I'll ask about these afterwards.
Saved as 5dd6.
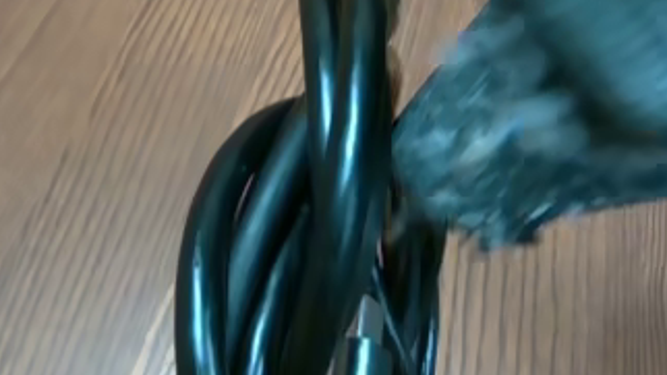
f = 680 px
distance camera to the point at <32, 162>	48.4 cm
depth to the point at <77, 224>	45.6 cm
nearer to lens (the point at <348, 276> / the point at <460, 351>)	The point at <348, 276>
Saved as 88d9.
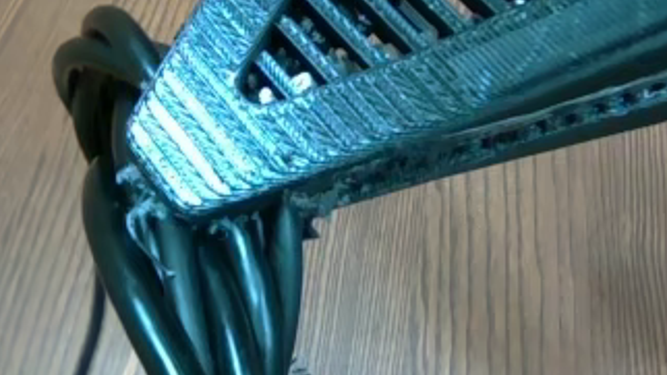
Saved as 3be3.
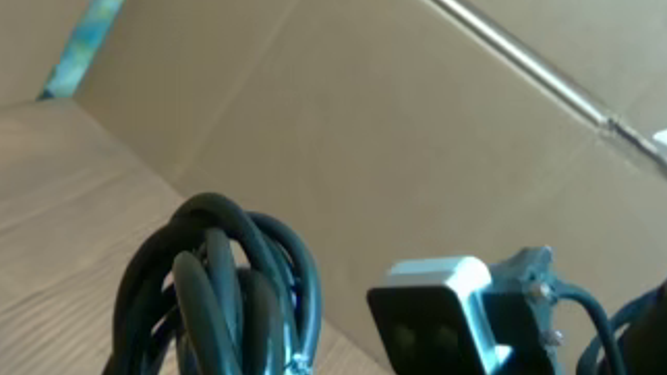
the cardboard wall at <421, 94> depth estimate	84.3 cm
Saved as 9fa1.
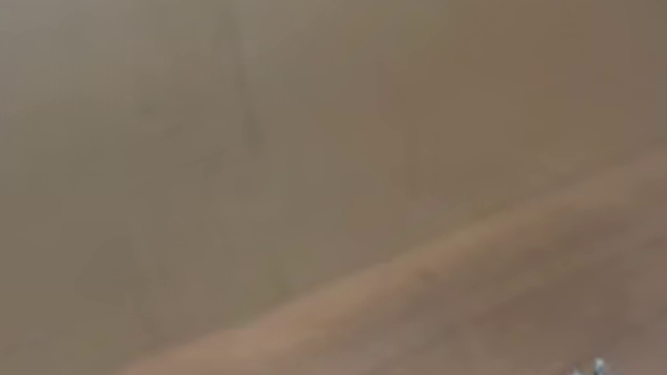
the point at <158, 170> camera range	60.6 cm
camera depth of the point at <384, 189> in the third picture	88.7 cm
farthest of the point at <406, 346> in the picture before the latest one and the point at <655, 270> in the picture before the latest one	The point at <655, 270> in the picture before the latest one
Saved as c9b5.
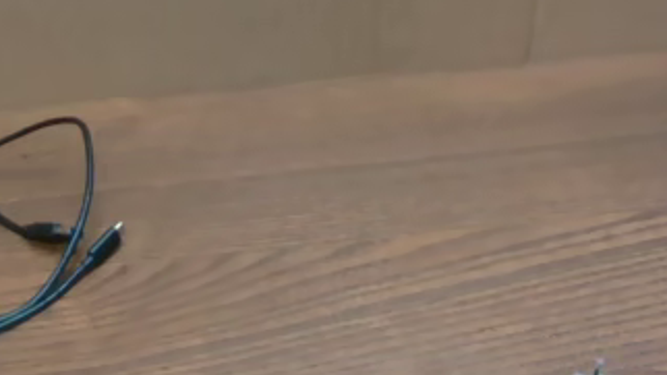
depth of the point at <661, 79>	61.1 cm
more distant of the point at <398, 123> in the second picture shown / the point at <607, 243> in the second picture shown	The point at <607, 243> in the second picture shown
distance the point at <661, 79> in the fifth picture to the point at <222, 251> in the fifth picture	42.8 cm
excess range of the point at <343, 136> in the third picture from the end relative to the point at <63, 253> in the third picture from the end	15.3 cm
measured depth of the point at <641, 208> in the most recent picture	44.2 cm
